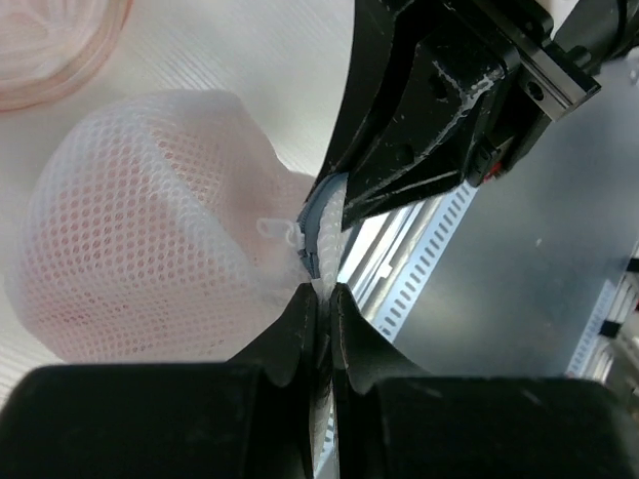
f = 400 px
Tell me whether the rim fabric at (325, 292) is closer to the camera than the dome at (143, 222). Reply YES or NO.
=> YES
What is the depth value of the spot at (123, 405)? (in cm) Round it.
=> ~3 centimeters
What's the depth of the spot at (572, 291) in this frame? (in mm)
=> ~594 millimeters
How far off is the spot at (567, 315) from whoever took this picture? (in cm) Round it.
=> ~59 centimeters
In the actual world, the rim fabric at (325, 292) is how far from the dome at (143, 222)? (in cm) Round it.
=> ~8 centimeters
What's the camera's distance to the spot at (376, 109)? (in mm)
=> ~141 millimeters
